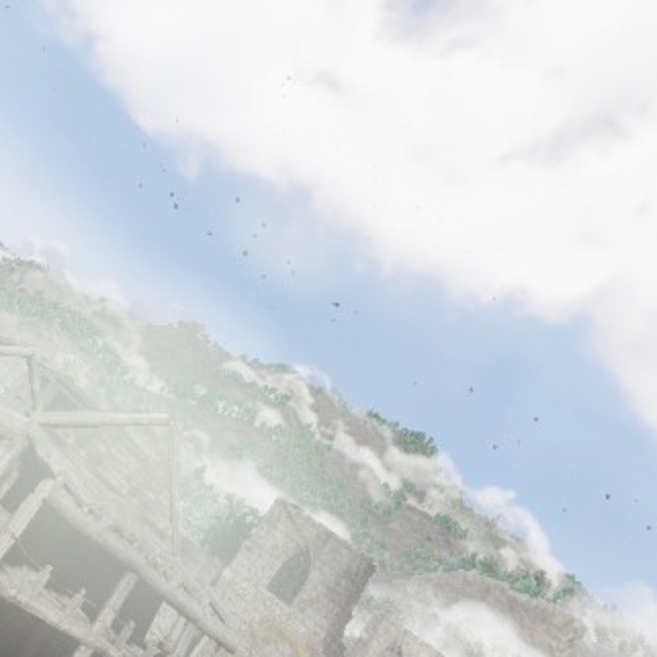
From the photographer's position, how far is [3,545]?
1482 cm

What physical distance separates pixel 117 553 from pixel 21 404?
2581cm

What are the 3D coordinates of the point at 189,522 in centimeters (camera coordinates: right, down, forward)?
(-890, 1191, 4055)

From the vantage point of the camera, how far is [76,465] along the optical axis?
18847 mm

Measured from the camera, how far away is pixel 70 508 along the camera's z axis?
16.3 meters

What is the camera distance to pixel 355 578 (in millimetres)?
33722

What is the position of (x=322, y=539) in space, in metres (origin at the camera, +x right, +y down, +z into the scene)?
(-0.63, 10.84, 35.03)

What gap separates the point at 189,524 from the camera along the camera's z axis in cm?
4055

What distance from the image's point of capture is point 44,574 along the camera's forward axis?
15.9 m

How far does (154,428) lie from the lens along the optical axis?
21.3 m

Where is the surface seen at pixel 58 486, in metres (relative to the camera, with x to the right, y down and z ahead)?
(-6.89, 3.94, 16.04)

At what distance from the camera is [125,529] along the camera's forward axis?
60.0 ft

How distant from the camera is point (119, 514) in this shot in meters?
19.4
